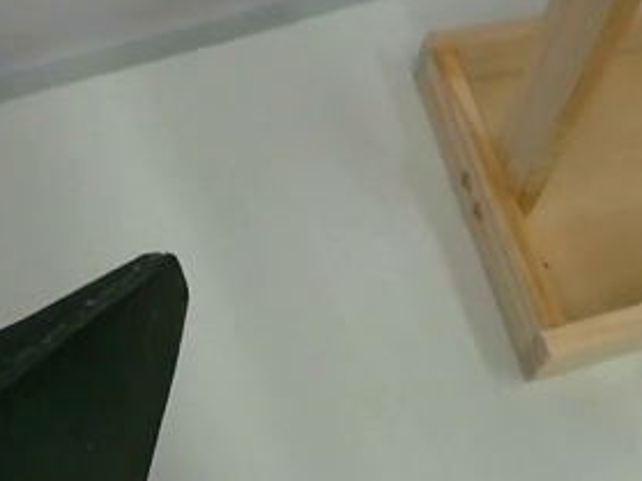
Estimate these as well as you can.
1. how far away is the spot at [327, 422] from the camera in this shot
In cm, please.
~53.7 cm.
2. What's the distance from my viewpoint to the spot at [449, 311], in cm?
~57.0 cm.
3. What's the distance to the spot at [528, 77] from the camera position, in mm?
~486 mm.
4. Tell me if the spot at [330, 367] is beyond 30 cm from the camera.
Yes.
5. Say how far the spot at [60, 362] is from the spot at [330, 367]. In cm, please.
~44.8 cm.
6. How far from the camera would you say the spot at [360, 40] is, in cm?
~66.3 cm.
